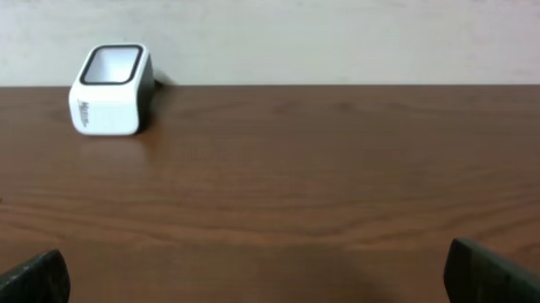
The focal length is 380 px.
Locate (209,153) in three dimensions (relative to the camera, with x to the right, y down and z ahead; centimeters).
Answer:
(-7.1, 0.2, 43.9)

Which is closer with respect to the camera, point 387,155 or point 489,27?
point 387,155

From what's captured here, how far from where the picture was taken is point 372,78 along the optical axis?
23.59 inches

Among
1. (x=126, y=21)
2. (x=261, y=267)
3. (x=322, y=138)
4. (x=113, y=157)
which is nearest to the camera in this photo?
(x=261, y=267)

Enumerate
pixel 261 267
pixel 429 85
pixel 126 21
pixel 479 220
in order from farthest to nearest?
pixel 429 85, pixel 126 21, pixel 479 220, pixel 261 267

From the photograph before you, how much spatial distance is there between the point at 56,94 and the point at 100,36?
0.120 metres

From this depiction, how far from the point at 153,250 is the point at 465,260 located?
27.2cm

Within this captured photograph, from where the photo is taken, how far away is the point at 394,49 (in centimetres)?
57.3

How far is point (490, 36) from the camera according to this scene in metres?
0.563

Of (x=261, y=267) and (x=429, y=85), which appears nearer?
(x=261, y=267)

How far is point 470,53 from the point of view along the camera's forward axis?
57.7 centimetres

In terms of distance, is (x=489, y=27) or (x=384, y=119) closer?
(x=384, y=119)

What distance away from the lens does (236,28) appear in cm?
55.8

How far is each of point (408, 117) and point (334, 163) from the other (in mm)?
159

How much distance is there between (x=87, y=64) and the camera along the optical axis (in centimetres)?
47.9

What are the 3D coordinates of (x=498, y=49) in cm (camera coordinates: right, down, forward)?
(34.2, -15.3, 57.4)

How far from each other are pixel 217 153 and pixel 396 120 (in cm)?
24.0

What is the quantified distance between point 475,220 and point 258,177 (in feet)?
0.678

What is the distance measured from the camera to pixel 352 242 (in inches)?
12.76

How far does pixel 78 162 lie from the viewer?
42.3 centimetres

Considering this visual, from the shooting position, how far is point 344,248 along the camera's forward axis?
0.318 meters

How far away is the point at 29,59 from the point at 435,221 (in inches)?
24.85

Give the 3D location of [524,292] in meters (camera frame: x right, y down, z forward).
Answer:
(0.048, 0.026, 0.073)
